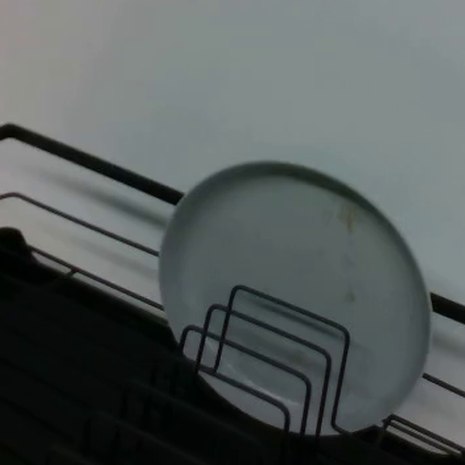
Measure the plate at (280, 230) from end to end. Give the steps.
True size ≈ 19.3 cm
Opposite edges: (206, 180), (386, 416)
Size in the image = √((386 - 206)² + (416 - 180)²) = 297 px
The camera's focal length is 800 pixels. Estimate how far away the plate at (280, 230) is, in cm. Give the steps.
Depth = focal length · true size / size in the image = 800 · 19.3 / 297 = 52.0 cm
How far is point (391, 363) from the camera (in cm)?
51.8
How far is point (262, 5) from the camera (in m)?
0.56
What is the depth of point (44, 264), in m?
0.64
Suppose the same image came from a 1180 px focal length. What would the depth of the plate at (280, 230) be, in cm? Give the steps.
Depth = focal length · true size / size in the image = 1180 · 19.3 / 297 = 76.7 cm
